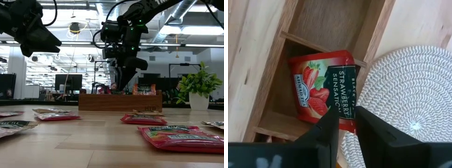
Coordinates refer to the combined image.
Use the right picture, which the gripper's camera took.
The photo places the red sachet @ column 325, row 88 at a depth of 0.120 metres.
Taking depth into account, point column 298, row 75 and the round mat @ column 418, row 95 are 0.149 metres apart.
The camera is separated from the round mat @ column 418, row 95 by 0.194 metres.
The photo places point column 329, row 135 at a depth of 0.064 metres.
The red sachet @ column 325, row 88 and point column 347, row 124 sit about 0.032 metres from each other.
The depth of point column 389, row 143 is 0.059 metres.
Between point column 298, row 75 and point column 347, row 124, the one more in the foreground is point column 347, row 124.
